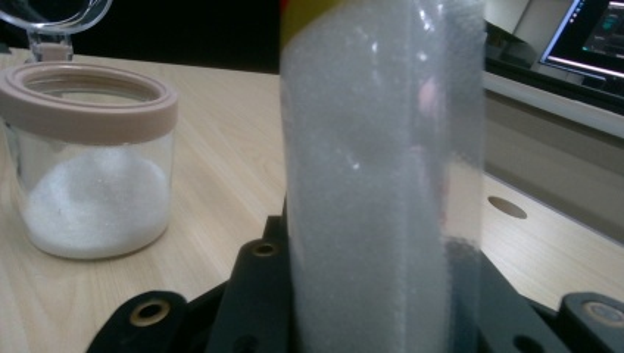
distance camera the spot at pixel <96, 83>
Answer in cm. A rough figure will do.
18 centimeters.
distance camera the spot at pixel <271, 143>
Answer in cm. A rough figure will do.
39 centimeters.
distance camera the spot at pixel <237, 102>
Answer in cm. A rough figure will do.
49 centimeters.
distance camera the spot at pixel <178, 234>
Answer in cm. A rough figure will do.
22 centimeters.
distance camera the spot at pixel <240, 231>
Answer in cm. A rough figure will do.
24 centimeters.
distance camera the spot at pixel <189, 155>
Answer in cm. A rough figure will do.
32 centimeters.
